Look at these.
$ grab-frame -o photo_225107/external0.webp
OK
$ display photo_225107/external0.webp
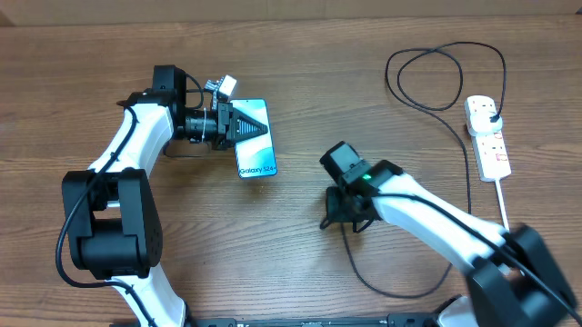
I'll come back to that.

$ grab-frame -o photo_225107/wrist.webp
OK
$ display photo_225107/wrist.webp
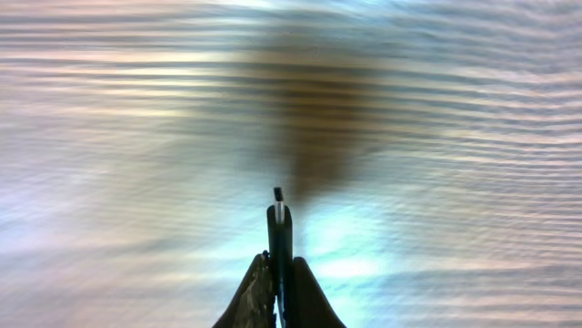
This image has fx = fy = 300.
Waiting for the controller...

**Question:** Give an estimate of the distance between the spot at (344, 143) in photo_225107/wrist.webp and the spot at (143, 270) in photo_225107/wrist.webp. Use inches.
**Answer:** 4.9 inches

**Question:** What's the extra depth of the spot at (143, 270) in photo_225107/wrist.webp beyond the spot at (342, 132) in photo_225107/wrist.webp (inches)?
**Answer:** 1.5 inches

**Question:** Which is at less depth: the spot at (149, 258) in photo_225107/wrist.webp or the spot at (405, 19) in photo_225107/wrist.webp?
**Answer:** the spot at (405, 19) in photo_225107/wrist.webp

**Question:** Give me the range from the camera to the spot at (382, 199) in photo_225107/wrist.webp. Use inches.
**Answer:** 4.8 inches

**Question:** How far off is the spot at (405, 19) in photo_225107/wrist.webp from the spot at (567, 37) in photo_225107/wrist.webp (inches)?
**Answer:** 2.0 inches

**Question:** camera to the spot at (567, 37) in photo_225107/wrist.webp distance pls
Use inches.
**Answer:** 3.8 inches

